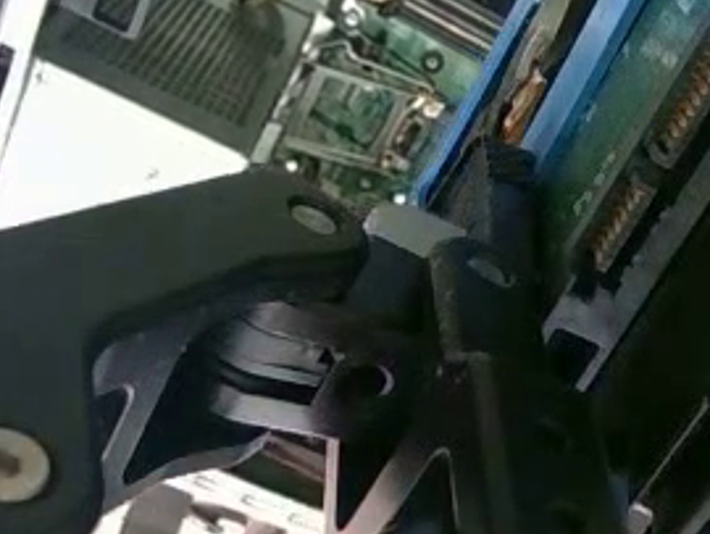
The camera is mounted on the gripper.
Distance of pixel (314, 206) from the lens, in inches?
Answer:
4.5 in
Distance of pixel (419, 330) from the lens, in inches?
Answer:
4.6 in
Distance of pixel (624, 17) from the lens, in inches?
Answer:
5.5 in
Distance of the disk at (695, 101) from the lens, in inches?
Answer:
4.4 in
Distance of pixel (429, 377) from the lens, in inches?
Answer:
4.0 in
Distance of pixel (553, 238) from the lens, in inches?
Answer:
5.2 in
